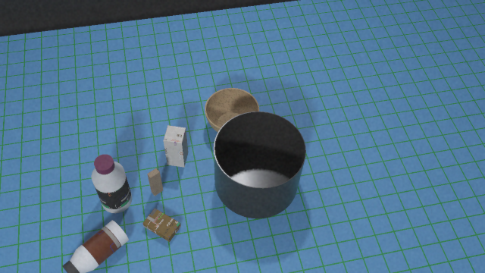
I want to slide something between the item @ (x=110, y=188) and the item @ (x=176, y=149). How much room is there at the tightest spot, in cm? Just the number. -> 8
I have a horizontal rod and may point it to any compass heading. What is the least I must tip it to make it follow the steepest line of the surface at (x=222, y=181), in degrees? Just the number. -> 90
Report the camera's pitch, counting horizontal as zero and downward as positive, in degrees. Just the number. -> 55
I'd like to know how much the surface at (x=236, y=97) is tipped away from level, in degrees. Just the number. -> 70
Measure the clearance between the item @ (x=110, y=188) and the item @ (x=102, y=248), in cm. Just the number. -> 3
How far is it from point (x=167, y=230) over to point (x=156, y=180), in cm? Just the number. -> 9
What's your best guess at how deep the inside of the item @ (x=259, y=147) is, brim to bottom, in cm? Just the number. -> 10
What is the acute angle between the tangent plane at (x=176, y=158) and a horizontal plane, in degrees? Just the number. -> 90
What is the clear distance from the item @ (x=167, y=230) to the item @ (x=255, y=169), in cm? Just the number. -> 8
